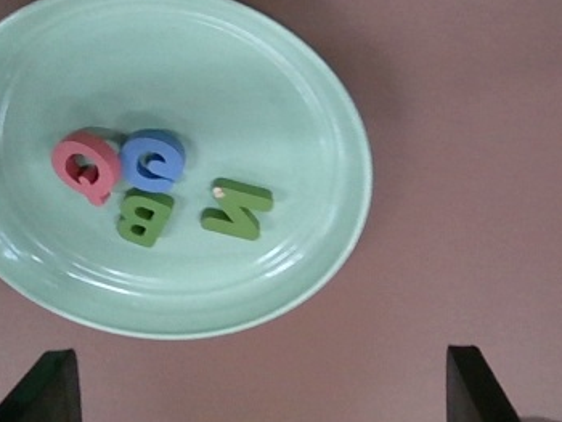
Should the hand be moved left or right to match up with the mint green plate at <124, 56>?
Left

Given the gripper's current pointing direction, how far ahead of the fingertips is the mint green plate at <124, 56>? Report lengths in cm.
12.1 centimetres

